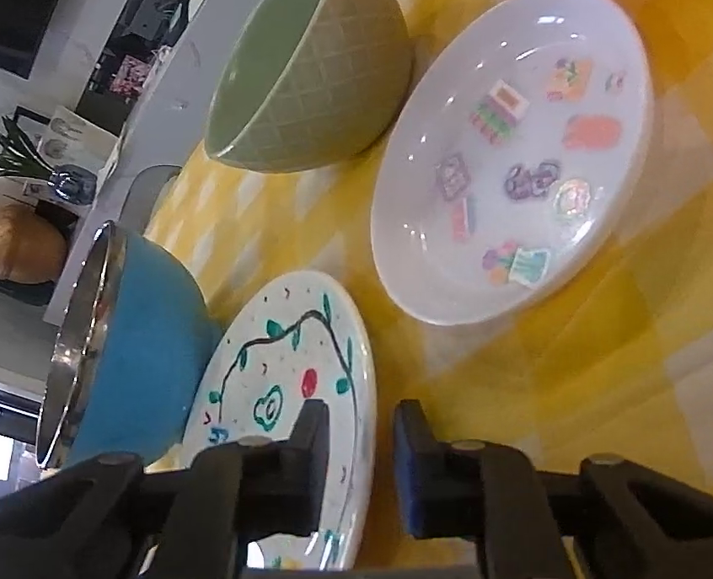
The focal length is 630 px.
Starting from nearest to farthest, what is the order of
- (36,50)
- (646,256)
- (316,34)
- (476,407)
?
(646,256)
(476,407)
(316,34)
(36,50)

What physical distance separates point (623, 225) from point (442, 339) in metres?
0.062

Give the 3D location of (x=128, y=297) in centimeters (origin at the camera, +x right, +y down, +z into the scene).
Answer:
(-9.7, 0.4, 25.7)

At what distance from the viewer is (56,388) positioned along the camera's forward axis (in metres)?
0.332

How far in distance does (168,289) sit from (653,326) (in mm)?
214

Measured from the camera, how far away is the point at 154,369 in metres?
0.262

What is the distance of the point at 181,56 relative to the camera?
1.666 meters

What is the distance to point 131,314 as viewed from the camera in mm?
256

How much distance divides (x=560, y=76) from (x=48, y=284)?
271.4 centimetres

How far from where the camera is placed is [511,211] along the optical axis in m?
0.163

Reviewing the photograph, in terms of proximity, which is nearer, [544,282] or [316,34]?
[544,282]

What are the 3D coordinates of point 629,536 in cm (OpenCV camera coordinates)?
(3.2, 3.0, 6.6)

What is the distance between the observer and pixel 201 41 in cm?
163.3

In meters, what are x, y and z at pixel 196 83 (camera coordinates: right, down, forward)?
(-0.468, -0.600, 1.738)

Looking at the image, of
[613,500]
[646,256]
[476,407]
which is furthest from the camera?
[476,407]

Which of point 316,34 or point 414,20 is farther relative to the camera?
point 414,20

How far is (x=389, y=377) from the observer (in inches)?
7.51

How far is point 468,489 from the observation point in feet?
0.298

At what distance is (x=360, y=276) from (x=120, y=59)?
2.025 m

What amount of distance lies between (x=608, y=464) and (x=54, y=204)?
8.627ft

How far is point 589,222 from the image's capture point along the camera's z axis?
13.6cm

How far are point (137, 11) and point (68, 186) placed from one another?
700 mm

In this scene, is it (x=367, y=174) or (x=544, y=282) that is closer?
(x=544, y=282)
